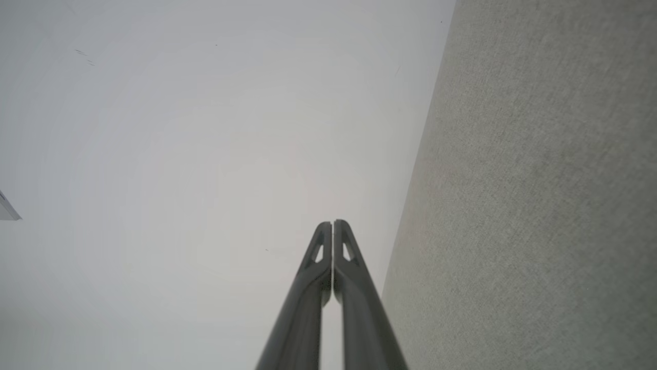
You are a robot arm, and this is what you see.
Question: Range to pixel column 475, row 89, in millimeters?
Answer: 227 mm.

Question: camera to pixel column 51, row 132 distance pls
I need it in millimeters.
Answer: 482 mm.

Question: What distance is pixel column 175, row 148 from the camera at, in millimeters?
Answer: 509 mm.

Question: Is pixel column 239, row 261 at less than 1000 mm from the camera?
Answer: Yes.

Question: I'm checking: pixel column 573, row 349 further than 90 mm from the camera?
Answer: Yes.

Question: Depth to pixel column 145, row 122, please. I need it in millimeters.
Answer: 485 mm.

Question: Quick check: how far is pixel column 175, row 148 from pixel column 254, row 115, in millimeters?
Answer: 178 mm.

